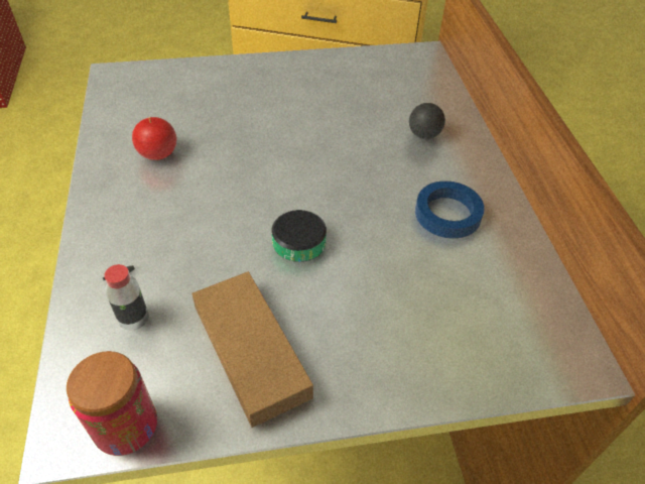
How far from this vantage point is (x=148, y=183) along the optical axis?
101.5 cm

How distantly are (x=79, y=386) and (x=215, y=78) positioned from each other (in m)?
0.78

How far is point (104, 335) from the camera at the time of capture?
81.4 cm

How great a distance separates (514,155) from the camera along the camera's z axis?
1042mm

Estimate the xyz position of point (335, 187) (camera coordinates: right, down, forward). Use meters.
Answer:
(0.022, -0.095, 1.020)

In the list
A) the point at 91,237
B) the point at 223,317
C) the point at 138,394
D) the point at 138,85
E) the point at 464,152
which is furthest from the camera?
the point at 138,85

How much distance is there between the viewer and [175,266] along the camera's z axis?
2.940 ft

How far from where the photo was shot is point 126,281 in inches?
29.89

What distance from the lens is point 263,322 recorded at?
0.79m

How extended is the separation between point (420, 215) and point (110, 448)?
1.850 feet

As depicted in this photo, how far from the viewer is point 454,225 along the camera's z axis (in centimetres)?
93.4

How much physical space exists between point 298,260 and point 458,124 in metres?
0.46

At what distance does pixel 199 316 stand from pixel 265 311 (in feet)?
0.34

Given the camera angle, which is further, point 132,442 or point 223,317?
point 223,317

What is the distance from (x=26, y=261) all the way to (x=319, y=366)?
1.51 meters

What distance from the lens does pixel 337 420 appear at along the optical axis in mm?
740

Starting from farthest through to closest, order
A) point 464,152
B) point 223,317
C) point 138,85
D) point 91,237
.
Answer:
point 138,85 > point 464,152 > point 91,237 > point 223,317

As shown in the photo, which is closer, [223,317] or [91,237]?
[223,317]

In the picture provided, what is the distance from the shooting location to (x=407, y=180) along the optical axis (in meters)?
1.03

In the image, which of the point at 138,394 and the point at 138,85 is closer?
the point at 138,394

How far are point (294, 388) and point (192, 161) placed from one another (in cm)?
50.1

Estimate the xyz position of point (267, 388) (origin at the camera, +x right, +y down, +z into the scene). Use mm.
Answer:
(-68, 181, 726)

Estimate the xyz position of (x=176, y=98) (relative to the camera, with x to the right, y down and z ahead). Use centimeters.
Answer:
(-29.1, -28.7, 117.8)
